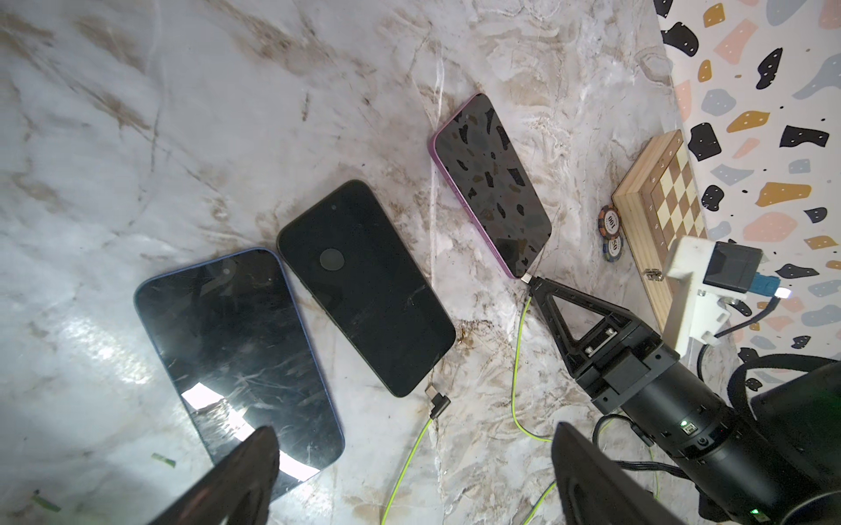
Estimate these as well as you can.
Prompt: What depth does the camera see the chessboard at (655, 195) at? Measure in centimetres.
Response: 34.4cm

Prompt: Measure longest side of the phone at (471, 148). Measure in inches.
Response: 5.6in

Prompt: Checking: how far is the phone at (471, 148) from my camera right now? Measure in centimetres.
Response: 23.8cm

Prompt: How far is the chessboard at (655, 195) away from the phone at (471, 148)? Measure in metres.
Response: 0.258m

